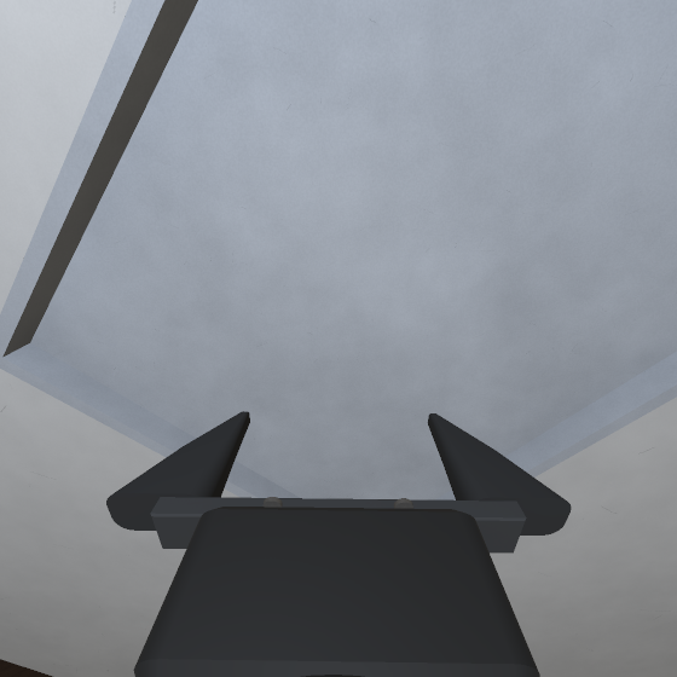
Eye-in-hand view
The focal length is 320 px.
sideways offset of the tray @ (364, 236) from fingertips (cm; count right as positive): 1.1
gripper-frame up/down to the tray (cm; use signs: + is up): 6.8
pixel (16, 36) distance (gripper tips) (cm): 18.5
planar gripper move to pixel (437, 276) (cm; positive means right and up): 4.6, 5.0
